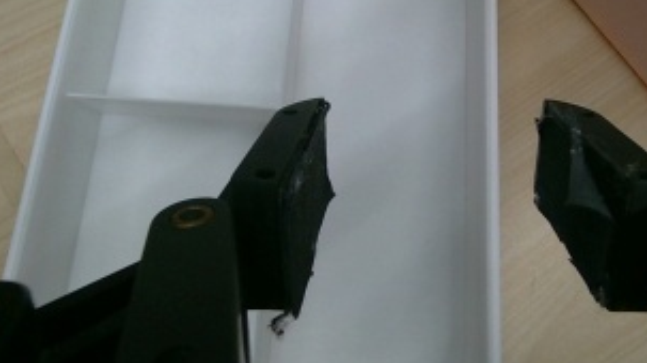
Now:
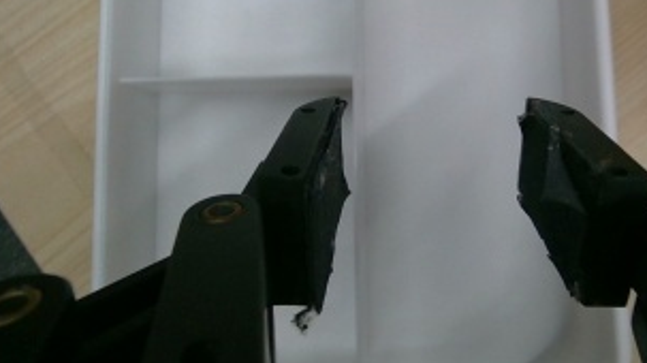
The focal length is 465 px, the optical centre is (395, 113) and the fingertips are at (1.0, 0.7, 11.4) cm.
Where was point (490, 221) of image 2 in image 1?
[404, 248]
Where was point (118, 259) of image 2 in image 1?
[33, 263]
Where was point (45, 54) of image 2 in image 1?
out of view
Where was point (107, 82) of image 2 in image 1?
[54, 94]
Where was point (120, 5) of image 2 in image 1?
[80, 28]
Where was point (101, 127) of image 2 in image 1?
[40, 136]
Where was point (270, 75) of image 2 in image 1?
[208, 103]
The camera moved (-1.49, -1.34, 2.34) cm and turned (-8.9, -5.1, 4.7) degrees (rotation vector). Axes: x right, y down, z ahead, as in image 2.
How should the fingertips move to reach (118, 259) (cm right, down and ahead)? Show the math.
Match in image 1: (33, 263)
Lens distortion: small
Without the rotation = (33, 263) rotated by (8.9, 5.1, -4.7) degrees = (117, 205)
Disparity in y = 205 - 259 = -54 px
Pixels from centre = 205 - 113 = 92 px
Depth = (focal length * move down - pixels from centre * move ahead) / disparity = (465 * (-1.34) - 92 * 2.34) / (-54) = (-623.1 - 215.28) / (-54) = -838.38 / (-54) = 15.5 cm
Right of the camera = (x - centre x) * depth / focal length = (118 - 395) * 15.5 / 465 = -9.2 cm
Down from the camera = (y - centre y) * depth / focal length = (259 - 113) * 15.5 / 465 = 4.9 cm
Offset = (right, down, depth) - fingertips = (-9.2, 4.9, 15.5) - (1.0, 0.7, 11.4) = (-10.2, 4.2, 4.1) cm
Is that point where the fingertips would close? no
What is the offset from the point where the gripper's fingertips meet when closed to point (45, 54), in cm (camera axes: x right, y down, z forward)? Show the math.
Match in image 1: out of view, so can't triangulate
Depth ~ 17.4 cm
Right of the camera = (x - centre x) * depth / focal length = (45 - 395) * 17.4 / 465 = -13.1 cm
Down from the camera = (y - centre y) * depth / focal length = (54 - 113) * 17.4 / 465 = -2.2 cm
Offset = (right, down, depth) - fingertips = (-13.1, -2.2, 17.4) - (1.0, 0.7, 11.4) = (-14.1, -2.9, 6.0) cm
Is that point where the fingertips would close? no
